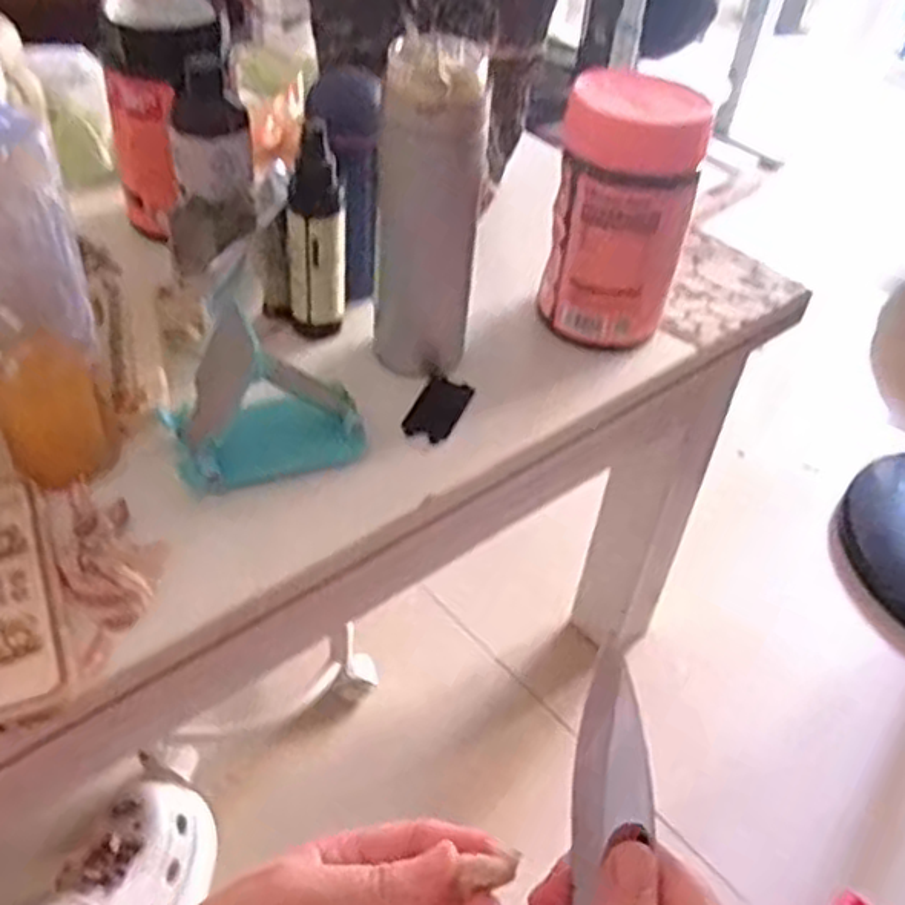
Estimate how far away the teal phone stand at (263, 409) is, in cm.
54.6
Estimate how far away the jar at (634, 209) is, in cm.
64.8
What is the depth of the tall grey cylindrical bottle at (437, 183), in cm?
58.7
